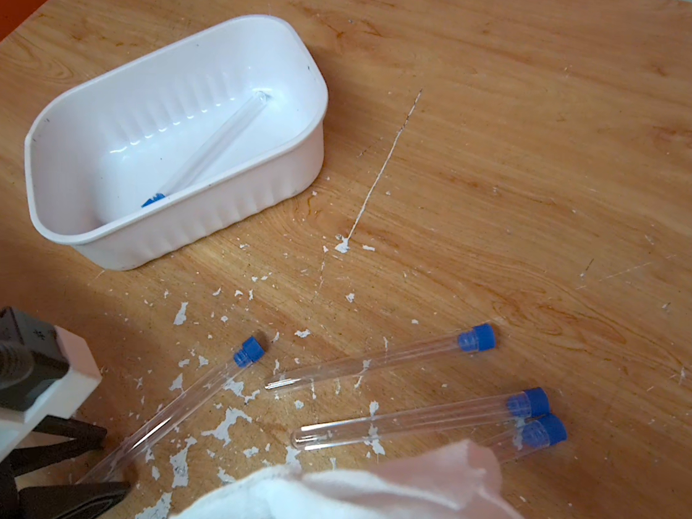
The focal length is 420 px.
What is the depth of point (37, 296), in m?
0.37
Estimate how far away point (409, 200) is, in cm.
34.6
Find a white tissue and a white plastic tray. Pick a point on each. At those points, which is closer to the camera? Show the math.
White tissue: pixel (329, 518), depth ≈ 8.7 cm
White plastic tray: pixel (115, 134), depth ≈ 41.0 cm
Comparison: 8.7 < 41.0
Closer to the camera: white tissue
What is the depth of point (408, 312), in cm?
30.6
